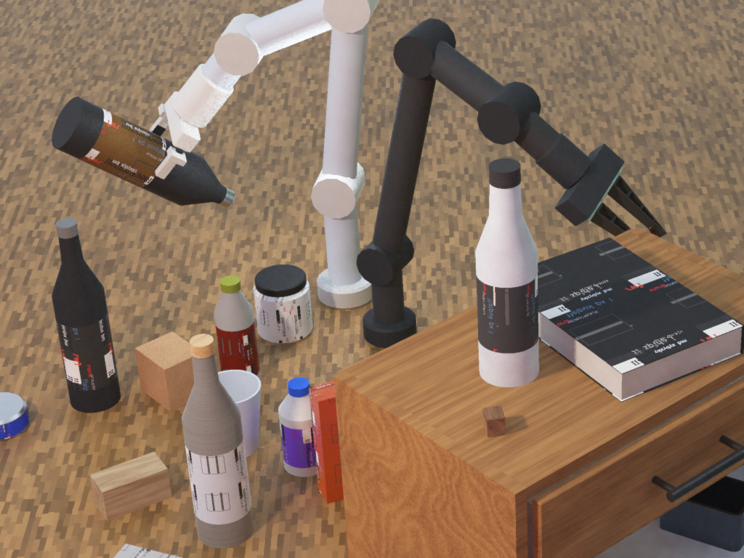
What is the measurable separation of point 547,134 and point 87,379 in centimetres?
76.9

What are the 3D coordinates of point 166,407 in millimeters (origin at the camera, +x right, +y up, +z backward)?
(-305, -190, -2574)

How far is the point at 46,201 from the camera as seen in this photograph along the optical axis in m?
3.185

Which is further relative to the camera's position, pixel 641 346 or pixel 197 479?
pixel 197 479

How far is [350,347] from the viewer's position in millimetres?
2694

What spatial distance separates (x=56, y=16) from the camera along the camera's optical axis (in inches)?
157.12

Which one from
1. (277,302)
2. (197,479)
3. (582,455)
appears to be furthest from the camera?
(277,302)

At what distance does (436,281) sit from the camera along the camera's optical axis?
2854mm

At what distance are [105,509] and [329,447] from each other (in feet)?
1.037

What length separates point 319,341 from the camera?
2.716 meters

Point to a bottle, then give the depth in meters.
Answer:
[507,285], 1.662 meters

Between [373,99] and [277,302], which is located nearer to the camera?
[277,302]

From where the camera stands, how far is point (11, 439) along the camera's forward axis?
2532 millimetres

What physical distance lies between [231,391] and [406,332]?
13.05 inches

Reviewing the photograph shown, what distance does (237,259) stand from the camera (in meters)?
2.958

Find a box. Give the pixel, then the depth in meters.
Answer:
(166, 370), 2.535 meters

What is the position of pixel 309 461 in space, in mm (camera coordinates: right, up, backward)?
(-87, -252, -2400)

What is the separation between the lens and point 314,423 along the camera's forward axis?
2.321m

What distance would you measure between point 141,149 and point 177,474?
0.562 meters
